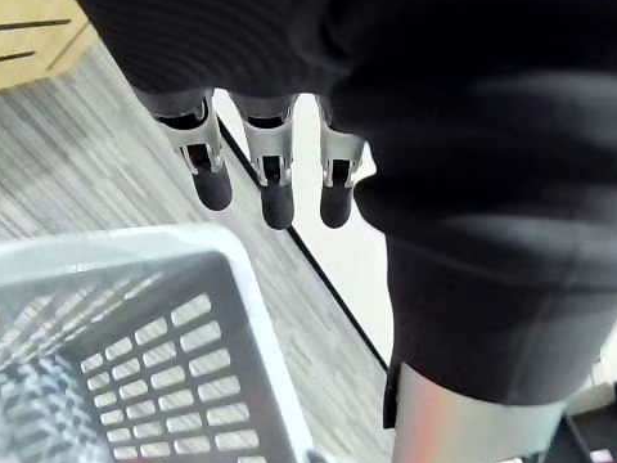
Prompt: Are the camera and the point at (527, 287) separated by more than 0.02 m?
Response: Yes

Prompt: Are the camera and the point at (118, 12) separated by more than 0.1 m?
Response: No

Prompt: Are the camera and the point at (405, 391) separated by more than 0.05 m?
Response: Yes

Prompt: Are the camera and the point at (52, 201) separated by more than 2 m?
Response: No

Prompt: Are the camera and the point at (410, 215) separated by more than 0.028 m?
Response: Yes

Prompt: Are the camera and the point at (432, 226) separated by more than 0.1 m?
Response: No

